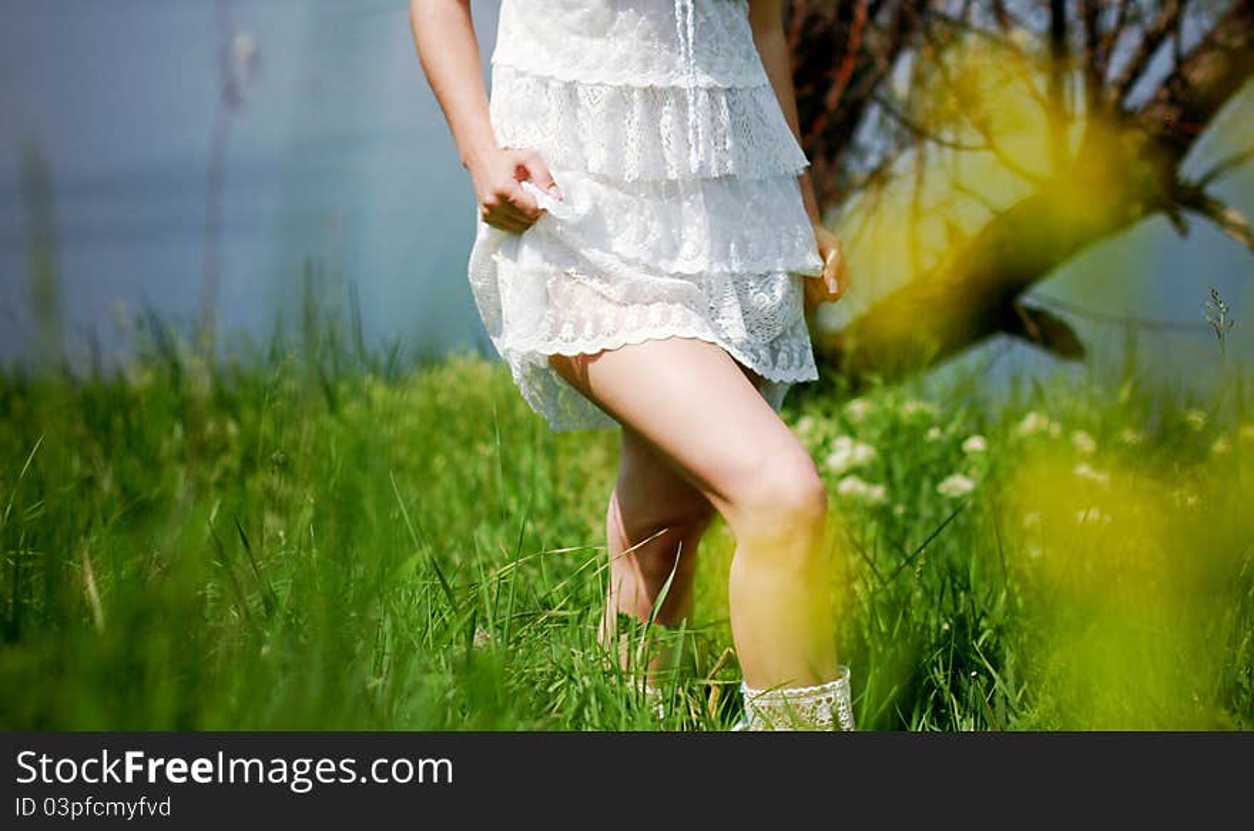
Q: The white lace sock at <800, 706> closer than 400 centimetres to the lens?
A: Yes.
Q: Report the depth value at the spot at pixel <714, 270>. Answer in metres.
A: 2.533
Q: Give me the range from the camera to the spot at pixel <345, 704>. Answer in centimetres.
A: 225.3
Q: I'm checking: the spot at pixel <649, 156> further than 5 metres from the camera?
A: No.
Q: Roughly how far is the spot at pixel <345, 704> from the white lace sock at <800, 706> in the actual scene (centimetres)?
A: 58.0
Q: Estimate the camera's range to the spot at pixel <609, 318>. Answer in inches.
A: 98.4
